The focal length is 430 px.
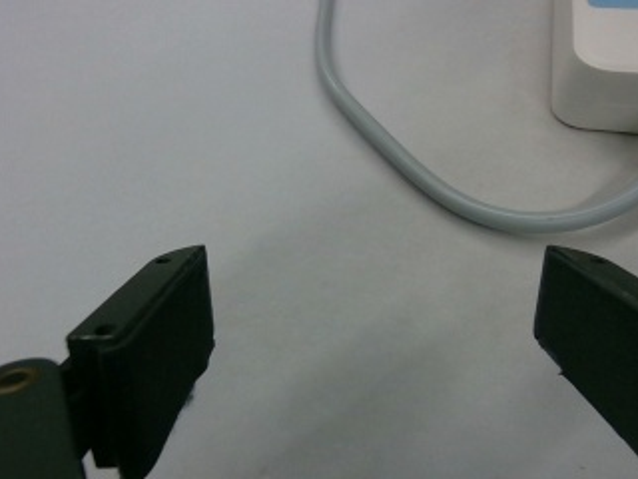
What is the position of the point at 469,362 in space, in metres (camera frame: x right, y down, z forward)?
(0.045, 0.037, 0.127)

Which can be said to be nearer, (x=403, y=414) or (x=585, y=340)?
(x=585, y=340)

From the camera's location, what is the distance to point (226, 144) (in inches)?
7.51

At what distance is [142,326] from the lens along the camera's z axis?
0.070 m

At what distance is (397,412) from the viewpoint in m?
0.123

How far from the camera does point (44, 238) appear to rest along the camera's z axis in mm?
180

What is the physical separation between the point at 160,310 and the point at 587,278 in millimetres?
78

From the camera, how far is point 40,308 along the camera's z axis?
16.3 centimetres

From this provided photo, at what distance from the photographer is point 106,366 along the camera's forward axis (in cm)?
6.5

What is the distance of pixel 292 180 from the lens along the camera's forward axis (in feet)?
0.572

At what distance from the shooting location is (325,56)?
0.672 feet

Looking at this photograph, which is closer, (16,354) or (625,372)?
(625,372)

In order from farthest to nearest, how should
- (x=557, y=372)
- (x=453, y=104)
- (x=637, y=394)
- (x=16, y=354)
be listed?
1. (x=453, y=104)
2. (x=16, y=354)
3. (x=557, y=372)
4. (x=637, y=394)

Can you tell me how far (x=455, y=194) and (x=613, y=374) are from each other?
86mm

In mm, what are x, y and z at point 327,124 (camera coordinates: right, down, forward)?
(4, -49, 187)

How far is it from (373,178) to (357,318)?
57 mm

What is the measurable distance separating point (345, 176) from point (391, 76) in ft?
0.198
